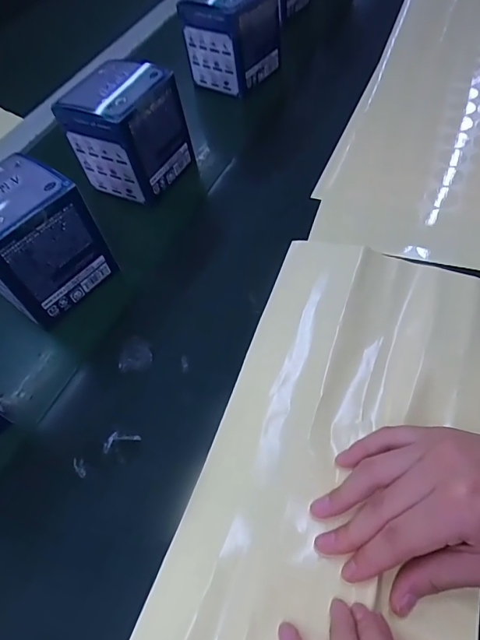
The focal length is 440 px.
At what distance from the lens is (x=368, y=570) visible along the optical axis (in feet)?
0.722

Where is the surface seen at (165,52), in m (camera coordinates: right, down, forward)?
(-0.090, -0.325, 0.537)

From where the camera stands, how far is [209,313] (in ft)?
1.149

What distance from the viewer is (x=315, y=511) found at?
0.251 m

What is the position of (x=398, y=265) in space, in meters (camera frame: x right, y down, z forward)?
(0.117, -0.041, 0.327)

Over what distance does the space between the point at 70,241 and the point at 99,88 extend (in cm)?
15.1

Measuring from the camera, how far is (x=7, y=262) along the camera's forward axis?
1.000 ft

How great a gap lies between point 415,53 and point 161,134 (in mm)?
653

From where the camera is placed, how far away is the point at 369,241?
868 mm

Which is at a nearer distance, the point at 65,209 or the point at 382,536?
the point at 382,536

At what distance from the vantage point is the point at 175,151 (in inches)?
17.01

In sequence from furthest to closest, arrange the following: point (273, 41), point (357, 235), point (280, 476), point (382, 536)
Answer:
point (357, 235), point (273, 41), point (280, 476), point (382, 536)

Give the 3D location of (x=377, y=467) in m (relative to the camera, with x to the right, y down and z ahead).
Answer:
(0.074, 0.080, 0.239)

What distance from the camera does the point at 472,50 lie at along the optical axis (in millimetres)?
845

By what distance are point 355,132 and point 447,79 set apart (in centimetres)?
22.6

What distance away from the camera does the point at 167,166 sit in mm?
431

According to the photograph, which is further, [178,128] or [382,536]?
[178,128]

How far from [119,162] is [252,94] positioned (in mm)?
220

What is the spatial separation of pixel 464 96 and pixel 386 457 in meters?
1.031

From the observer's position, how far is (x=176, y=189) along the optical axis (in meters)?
0.444

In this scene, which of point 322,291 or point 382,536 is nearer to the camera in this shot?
point 382,536

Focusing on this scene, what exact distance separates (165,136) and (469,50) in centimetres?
74.7

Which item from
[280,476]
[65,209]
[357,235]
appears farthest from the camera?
[357,235]
